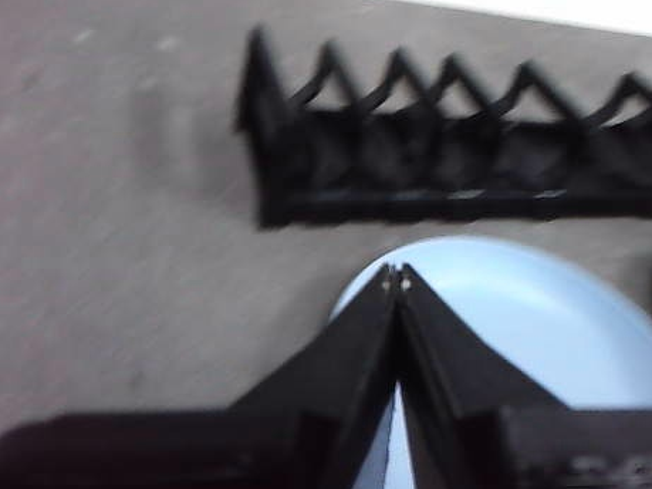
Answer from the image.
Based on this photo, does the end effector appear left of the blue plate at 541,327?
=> yep
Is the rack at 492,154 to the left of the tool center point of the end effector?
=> nope
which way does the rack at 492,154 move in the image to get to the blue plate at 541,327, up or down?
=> down
